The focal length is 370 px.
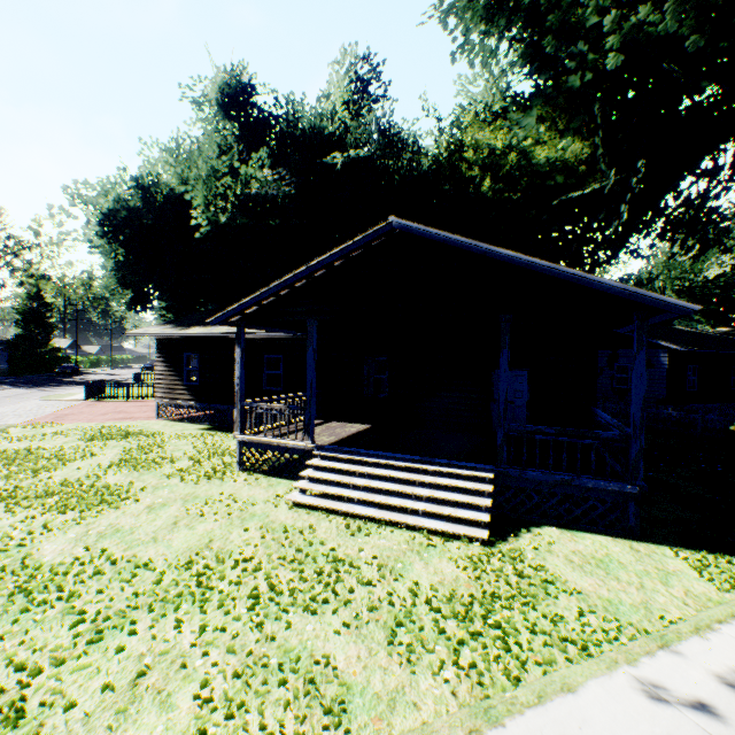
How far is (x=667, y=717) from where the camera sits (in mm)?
3496

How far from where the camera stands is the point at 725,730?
338cm

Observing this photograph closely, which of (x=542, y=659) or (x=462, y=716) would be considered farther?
(x=542, y=659)

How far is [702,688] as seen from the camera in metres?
3.82

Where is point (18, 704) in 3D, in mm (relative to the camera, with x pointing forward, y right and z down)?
(3576, -3392, 3280)

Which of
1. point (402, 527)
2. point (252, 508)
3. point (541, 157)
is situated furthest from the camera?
point (541, 157)

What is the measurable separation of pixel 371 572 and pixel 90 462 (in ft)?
34.5

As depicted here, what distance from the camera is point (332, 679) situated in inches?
153

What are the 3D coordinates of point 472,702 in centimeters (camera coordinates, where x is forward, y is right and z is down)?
(371, 106, 338)

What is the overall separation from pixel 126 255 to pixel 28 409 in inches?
420

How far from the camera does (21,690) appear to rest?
3.72m

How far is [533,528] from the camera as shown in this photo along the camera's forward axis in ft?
25.0

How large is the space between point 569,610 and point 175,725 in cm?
491

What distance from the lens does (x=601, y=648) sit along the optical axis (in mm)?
4395

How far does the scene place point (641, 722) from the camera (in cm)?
344

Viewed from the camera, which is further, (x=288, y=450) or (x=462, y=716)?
(x=288, y=450)

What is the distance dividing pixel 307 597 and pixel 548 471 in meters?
5.54

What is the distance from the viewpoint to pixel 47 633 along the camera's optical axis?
4.49 metres

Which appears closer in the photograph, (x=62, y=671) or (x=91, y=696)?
(x=91, y=696)

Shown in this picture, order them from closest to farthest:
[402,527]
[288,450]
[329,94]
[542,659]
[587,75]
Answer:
[542,659], [402,527], [288,450], [587,75], [329,94]

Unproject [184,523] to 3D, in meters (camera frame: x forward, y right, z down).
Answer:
(7.54, -3.76, 3.19)

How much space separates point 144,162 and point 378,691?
27.1 meters

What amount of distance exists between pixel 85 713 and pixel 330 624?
253 centimetres
